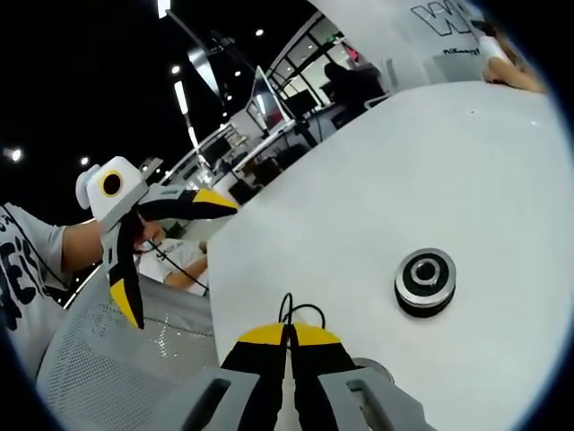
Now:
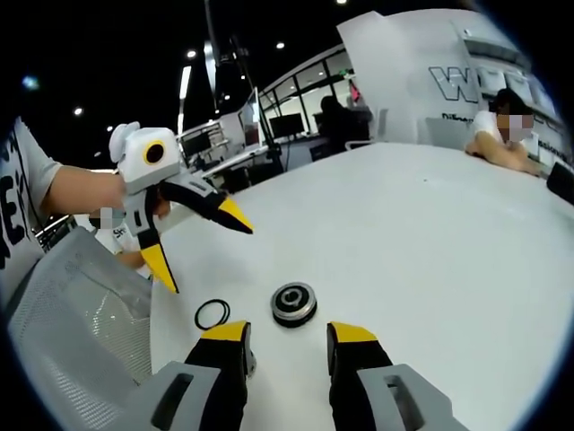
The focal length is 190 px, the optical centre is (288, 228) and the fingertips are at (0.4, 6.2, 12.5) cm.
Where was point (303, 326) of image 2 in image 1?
[441, 312]
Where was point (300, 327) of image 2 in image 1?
[438, 314]
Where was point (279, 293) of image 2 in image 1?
[406, 266]
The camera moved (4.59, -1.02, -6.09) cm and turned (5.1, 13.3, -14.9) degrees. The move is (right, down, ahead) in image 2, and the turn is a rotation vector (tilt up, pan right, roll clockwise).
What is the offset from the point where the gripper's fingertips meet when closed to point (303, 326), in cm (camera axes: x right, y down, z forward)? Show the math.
Match in image 1: (441, 312)
Lens distortion: too large to triangulate
Depth ≈ 15.5 cm
Right of the camera ≈ 1.3 cm
Down from the camera ≈ 8.8 cm
Offset = (right, down, depth) − fingertips = (1.3, 8.8, 15.5) − (0.4, 6.2, 12.5) = (0.9, 2.6, 3.0) cm
Would the fingertips close on that exact spot? no
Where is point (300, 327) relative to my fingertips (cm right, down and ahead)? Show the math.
Match in image 1: (438, 314)
Lens distortion: too large to triangulate
Depth ≈ 15.4 cm
Right of the camera ≈ 1.1 cm
Down from the camera ≈ 8.9 cm
Offset = (right, down, depth) − fingertips = (1.1, 8.9, 15.4) − (0.4, 6.2, 12.5) = (0.7, 2.7, 2.9) cm
Would the fingertips close on that exact spot? no
